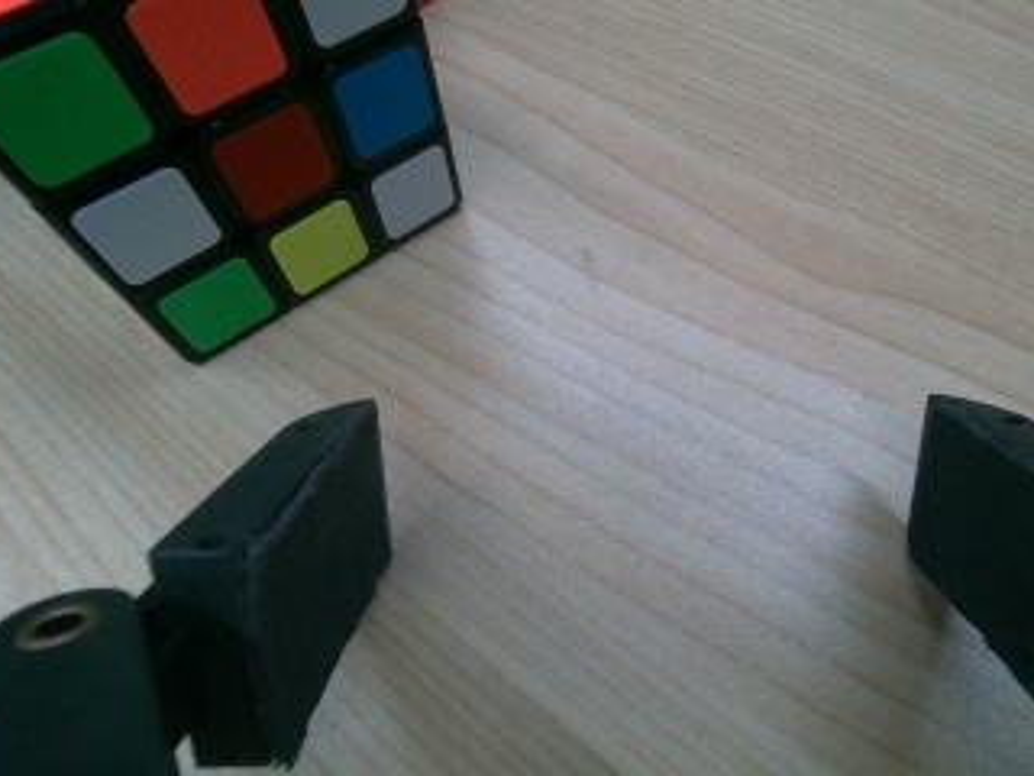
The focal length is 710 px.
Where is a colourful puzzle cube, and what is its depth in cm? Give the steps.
Pixel: (201, 147)
Edge pixels: (11, 181), (457, 181)
Size in the image = 457 - 11 = 446 px
Real size ≈ 6.4 cm
Distance from the camera = focal length · real size / size in the image = 710 · 6.4 / 446 = 10.2 cm
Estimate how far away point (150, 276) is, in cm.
10.3
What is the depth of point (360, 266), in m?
0.127
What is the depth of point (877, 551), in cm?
10.3
